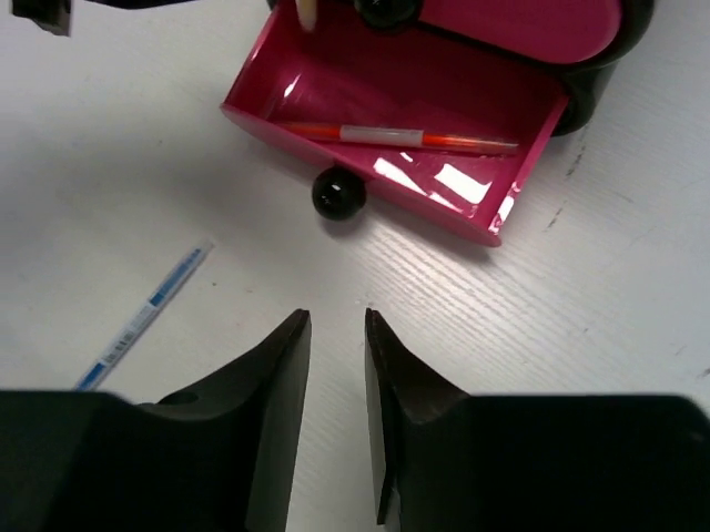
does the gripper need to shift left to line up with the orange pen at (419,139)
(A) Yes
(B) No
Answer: (B)
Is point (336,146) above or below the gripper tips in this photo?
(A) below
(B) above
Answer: (B)
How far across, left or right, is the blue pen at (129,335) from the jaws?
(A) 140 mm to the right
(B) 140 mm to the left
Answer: (B)
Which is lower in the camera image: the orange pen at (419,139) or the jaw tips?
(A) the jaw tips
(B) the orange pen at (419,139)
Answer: (A)
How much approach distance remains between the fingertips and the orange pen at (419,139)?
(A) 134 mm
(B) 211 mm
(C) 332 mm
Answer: (A)
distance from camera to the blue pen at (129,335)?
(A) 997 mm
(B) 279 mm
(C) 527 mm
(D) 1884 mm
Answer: (B)
